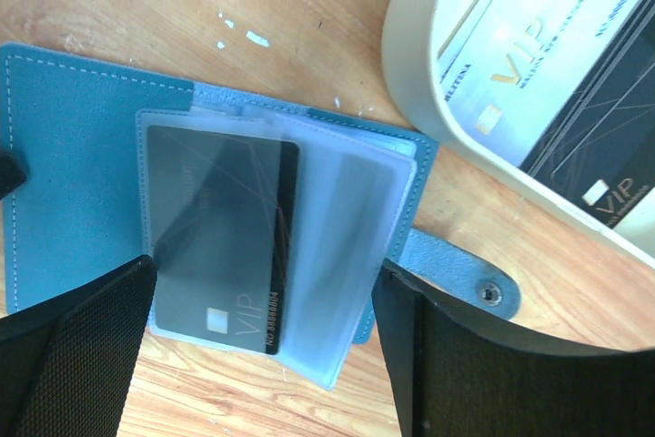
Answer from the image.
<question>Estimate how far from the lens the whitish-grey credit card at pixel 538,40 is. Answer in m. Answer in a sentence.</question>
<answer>In this image, the depth of the whitish-grey credit card at pixel 538,40 is roughly 0.151 metres.</answer>
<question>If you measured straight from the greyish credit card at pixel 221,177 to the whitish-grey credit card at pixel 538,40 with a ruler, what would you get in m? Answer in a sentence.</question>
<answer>Taking depth into account, the greyish credit card at pixel 221,177 and the whitish-grey credit card at pixel 538,40 are 0.134 metres apart.</answer>
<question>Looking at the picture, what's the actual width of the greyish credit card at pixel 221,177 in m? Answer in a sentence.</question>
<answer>The estimated width of the greyish credit card at pixel 221,177 is 0.050 metres.</answer>
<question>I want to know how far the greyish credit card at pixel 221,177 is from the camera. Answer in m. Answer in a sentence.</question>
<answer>Seen from the camera, the greyish credit card at pixel 221,177 lies at a depth of 0.131 metres.</answer>
